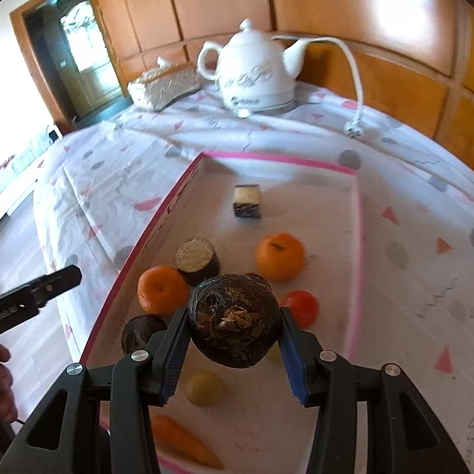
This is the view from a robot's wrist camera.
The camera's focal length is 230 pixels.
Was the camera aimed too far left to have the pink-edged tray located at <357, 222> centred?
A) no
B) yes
B

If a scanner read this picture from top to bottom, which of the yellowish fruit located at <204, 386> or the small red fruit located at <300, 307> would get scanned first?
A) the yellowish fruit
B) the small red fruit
B

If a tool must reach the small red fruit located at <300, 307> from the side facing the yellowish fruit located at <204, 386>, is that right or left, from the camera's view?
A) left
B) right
A

